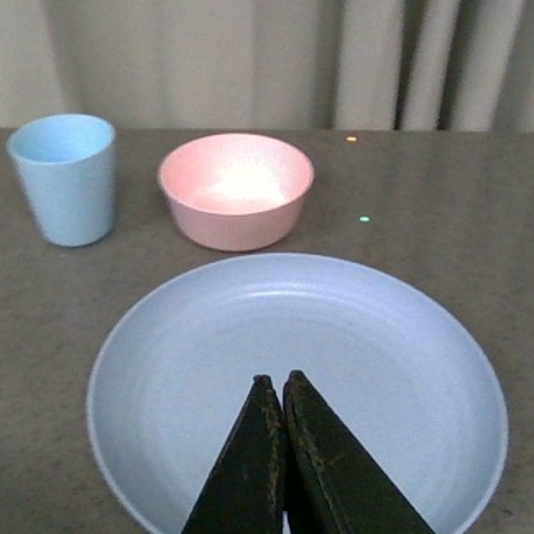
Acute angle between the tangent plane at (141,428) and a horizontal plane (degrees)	24
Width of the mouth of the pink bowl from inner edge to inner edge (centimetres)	11.6
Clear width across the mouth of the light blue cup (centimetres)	7.2
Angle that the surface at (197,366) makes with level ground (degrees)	5
